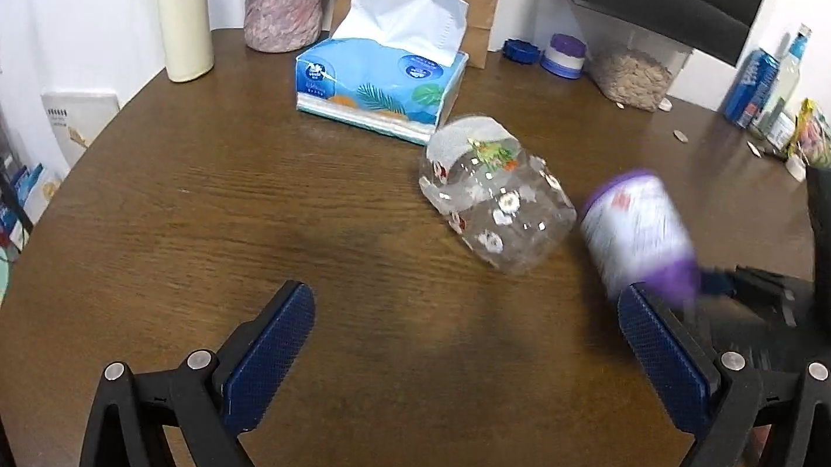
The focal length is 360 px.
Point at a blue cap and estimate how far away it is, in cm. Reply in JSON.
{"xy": [521, 50], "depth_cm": 48.3}
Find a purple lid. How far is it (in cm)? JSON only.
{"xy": [568, 43], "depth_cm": 47.6}
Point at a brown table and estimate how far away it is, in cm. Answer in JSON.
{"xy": [379, 391], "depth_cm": 15.6}
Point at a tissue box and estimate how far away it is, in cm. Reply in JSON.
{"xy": [379, 87], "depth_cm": 27.2}
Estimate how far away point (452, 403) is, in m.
0.159
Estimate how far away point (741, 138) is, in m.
0.528
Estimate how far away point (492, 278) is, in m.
0.224
